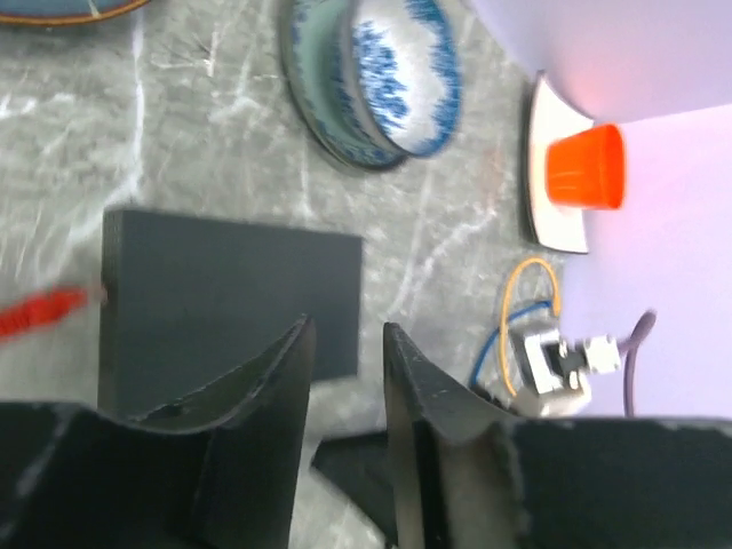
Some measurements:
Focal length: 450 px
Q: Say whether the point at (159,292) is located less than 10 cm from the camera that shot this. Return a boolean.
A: False
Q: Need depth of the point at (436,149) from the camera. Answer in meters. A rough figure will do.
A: It's about 0.32 m away.
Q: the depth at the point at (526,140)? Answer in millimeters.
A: Maybe 569 mm.
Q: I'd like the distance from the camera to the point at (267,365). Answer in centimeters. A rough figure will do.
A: Somewhere near 10 cm.
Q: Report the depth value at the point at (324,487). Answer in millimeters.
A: 325 mm.
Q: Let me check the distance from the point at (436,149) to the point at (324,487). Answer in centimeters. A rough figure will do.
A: It comes to 26 cm.
